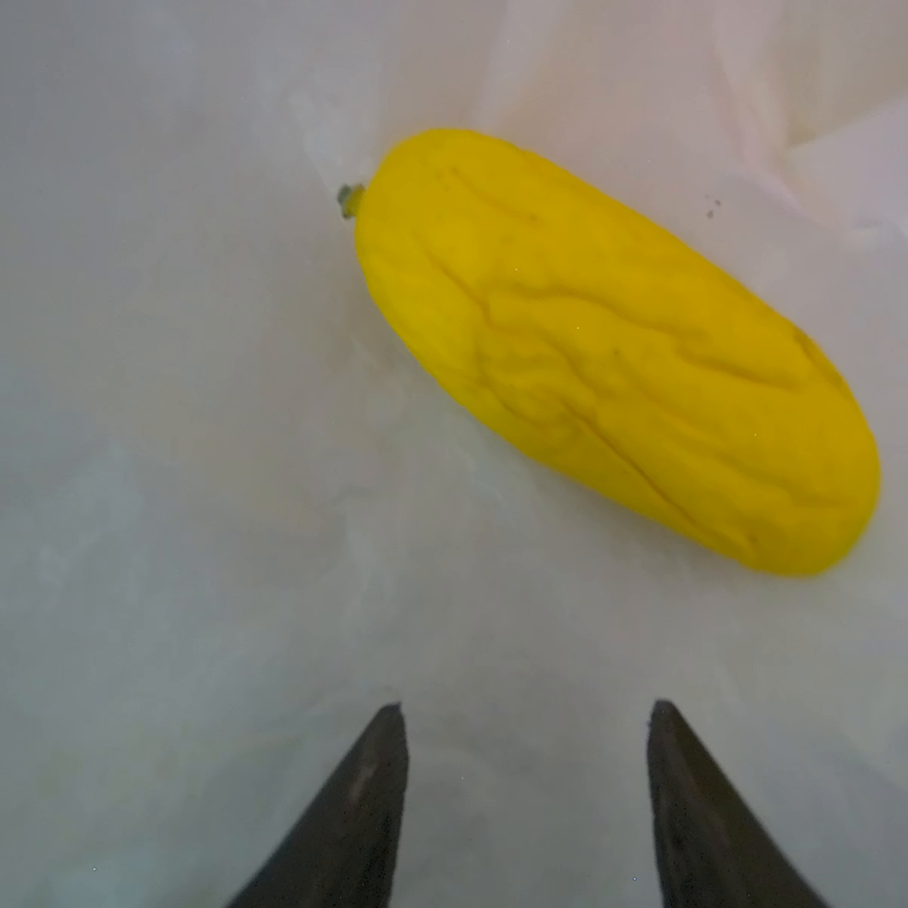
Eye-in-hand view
How far forward of the tool tip is the yellow oblong fruit at [588, 335], along the tool axis in cm? A rough figure will do. Spell it out.
=> four centimetres
left or right to line up w/ the yellow oblong fruit at [588, 335]?
=> right
